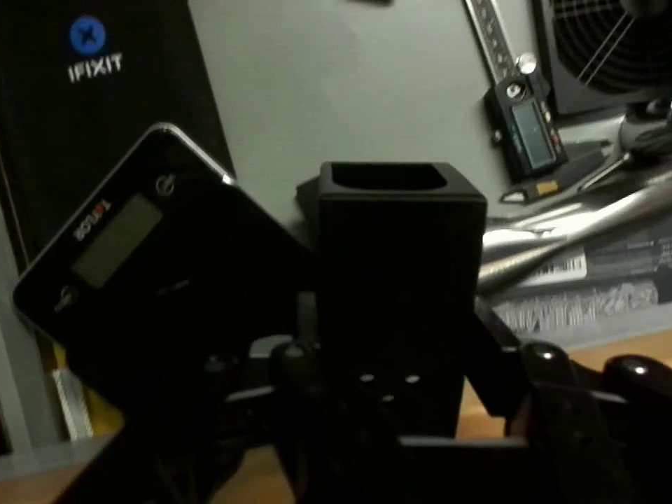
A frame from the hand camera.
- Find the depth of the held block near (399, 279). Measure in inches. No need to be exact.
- Approximately 6 in.
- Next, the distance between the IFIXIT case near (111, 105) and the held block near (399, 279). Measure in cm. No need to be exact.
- roughly 24 cm
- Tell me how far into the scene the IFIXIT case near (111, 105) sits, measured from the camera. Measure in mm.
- The depth is 302 mm.
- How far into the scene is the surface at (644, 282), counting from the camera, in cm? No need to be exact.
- Estimated at 32 cm.
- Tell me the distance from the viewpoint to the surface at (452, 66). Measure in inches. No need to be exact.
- It's roughly 13 in from the lens.
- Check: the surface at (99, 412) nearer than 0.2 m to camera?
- No
